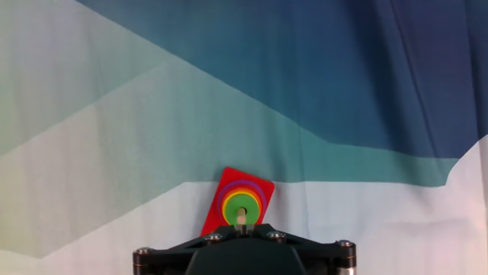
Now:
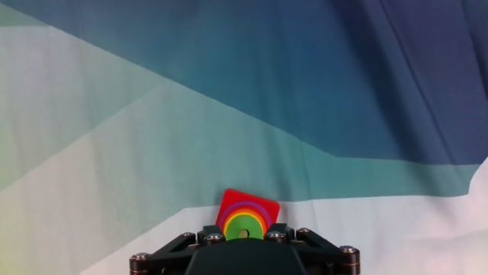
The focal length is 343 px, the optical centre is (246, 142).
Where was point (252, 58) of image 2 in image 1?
[259, 41]
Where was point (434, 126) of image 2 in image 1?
[423, 121]
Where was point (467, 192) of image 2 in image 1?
[444, 184]
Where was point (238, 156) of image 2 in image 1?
[238, 136]
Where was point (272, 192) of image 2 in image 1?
[268, 171]
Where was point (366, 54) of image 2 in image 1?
[368, 47]
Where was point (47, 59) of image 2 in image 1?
[51, 25]
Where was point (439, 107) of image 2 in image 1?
[430, 103]
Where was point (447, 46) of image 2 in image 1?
[445, 46]
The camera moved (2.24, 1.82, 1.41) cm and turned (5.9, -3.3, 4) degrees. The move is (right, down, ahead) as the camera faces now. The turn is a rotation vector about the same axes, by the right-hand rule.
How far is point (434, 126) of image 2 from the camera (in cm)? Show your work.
Same point in image 1: (423, 121)
Lens distortion: small
Without the rotation = (423, 121) rotated by (-5.9, 3.3, -4) degrees = (448, 143)
Parallax in y = 143 - 126 = 17 px
Pixels from centre = 143 - 142 = 1 px
Depth = (focal length * move down - pixels from centre * move ahead) / parallax = (343 * 1.82 - 1 * 1.41) / 17 = (624.26 - 1.41) / 17 = 622.85 / 17 = 36.6 cm
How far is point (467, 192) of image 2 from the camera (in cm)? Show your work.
Same point in image 1: (444, 184)
Lens distortion: small
Without the rotation = (444, 184) rotated by (-5.9, 3.3, -4) degrees = (479, 207)
Parallax in y = 207 - 192 = 15 px
Pixels from centre = 207 - 142 = 65 px
Depth = (focal length * move down - pixels from centre * move ahead) / parallax = (343 * 1.82 - 65 * 1.41) / 15 = (624.26 - 91.65) / 15 = 532.61 / 15 = 35.5 cm
